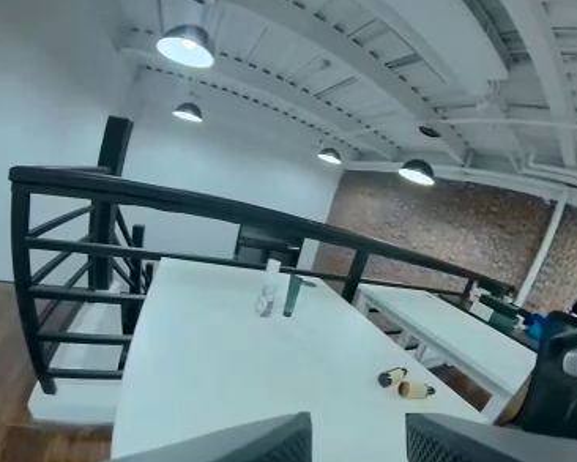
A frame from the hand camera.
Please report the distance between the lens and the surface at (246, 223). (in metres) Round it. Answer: 0.93 metres from the camera.
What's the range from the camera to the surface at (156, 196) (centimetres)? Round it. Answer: Looks like 80 centimetres.
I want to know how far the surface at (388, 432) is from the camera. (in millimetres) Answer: 250 millimetres.
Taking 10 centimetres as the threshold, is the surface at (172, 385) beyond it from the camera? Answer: Yes.
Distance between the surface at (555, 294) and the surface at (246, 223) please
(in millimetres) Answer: Straight line: 3740 millimetres.
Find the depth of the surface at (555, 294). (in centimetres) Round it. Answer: Somewhere near 180 centimetres.
